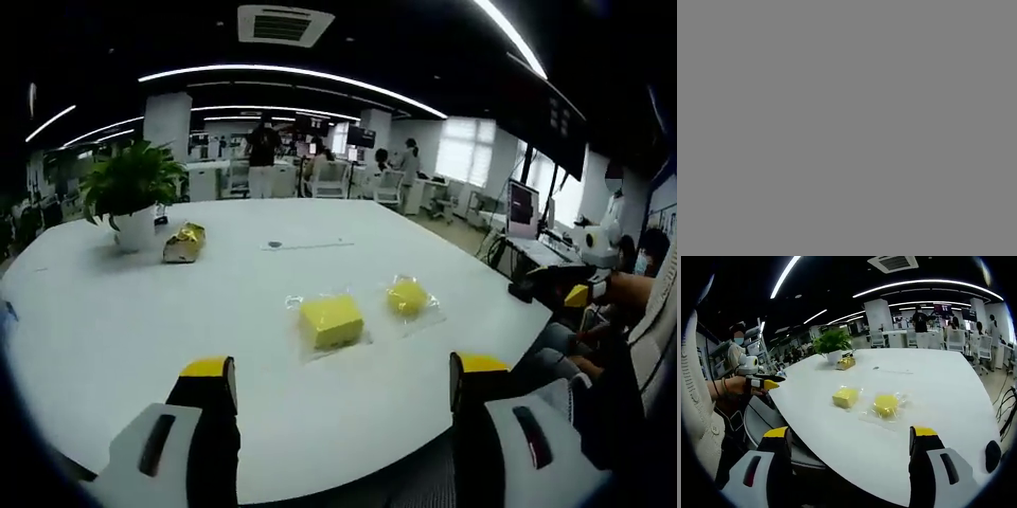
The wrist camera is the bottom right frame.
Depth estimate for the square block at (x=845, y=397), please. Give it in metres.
About 0.419 metres.

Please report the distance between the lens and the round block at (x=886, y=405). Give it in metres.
0.334 metres from the camera.

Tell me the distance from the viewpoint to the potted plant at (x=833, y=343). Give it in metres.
Depth: 0.918 metres.

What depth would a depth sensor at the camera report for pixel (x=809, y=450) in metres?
I'd say 0.274 metres.

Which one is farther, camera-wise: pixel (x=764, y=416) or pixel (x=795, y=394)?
pixel (x=795, y=394)

